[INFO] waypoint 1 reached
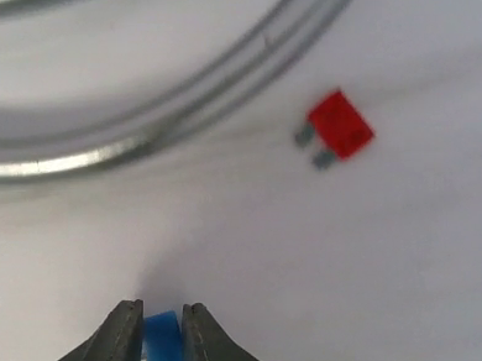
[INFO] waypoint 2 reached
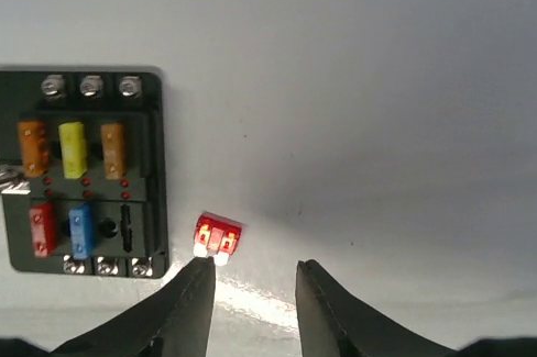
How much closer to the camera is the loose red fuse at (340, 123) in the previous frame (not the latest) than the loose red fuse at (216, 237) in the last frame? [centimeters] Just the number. 4.4
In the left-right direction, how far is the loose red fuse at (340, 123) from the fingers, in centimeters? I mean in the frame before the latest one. right 5.4
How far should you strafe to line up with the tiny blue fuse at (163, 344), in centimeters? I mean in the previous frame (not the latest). right 0.4
